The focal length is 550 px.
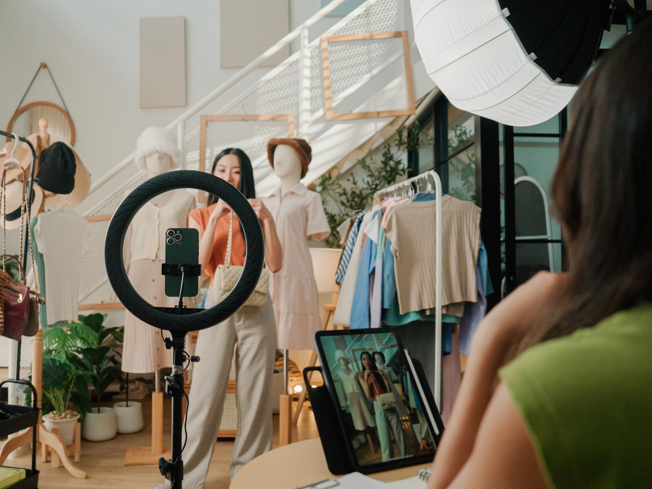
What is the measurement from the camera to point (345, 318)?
9.11 ft

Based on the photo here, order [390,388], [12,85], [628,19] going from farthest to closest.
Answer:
[12,85] > [628,19] > [390,388]

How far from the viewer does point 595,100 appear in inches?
15.9

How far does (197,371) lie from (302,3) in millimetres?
4645

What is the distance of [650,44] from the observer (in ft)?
1.30

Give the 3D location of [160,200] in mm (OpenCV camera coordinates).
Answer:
(-1034, -273, 3360)

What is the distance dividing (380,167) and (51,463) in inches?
153

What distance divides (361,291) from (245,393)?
74 cm

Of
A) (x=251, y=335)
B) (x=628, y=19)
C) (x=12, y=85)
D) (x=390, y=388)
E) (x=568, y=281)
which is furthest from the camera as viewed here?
(x=12, y=85)

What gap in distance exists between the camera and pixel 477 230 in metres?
2.77

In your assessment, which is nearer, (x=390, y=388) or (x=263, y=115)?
(x=390, y=388)

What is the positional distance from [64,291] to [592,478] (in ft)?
10.2

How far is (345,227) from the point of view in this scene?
3.51 metres

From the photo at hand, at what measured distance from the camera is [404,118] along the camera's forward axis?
436 cm

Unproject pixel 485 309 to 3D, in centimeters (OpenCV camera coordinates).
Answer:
(80, 33, 281)

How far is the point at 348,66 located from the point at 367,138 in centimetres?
62

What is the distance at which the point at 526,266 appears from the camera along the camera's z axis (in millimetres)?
3389

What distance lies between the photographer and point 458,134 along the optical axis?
4.51 meters

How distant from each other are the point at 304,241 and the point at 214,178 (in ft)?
7.77

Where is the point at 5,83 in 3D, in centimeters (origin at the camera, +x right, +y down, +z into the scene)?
(-342, -171, 564)

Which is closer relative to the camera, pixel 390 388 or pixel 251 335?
pixel 390 388

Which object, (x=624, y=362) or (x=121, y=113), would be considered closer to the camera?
(x=624, y=362)

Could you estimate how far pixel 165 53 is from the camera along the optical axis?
5705 mm
